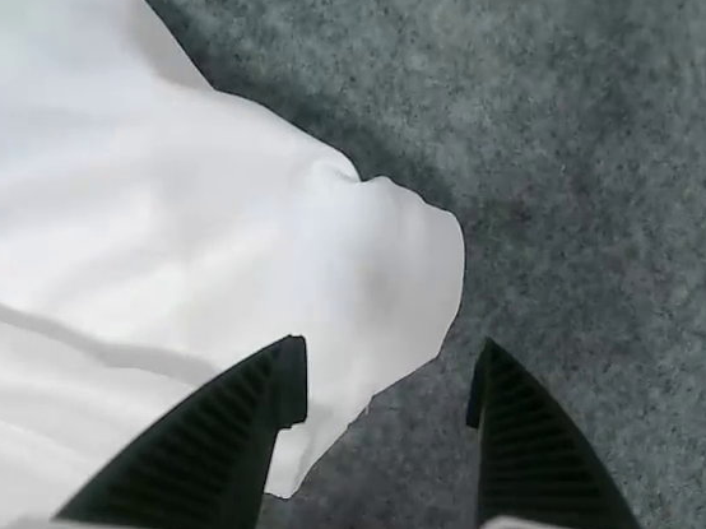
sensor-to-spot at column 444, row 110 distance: 19.4 cm
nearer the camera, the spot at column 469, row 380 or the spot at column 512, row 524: the spot at column 512, row 524
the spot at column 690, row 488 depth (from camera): 25.2 cm
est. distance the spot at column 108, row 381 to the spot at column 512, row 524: 15.2 cm
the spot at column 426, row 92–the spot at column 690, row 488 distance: 20.6 cm
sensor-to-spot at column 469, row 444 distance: 22.4 cm
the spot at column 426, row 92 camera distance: 19.2 cm
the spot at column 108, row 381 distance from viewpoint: 19.1 cm
